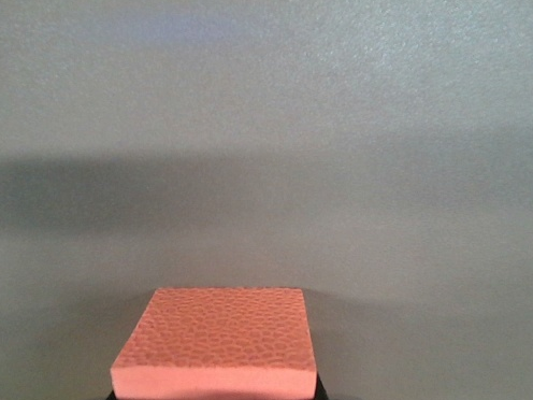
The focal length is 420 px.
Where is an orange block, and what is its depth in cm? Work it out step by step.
Position in the image: (214, 370)
Edge pixels: (112, 381), (315, 381)
Span in the image = 315 − 112 = 203 px
True span ≈ 5.9 cm
Distance from the camera = focal length × true span / span in the image = 420 × 5.9 / 203 = 12.2 cm
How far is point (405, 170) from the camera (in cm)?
15.8
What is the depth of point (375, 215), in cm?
16.2
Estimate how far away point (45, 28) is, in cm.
14.7
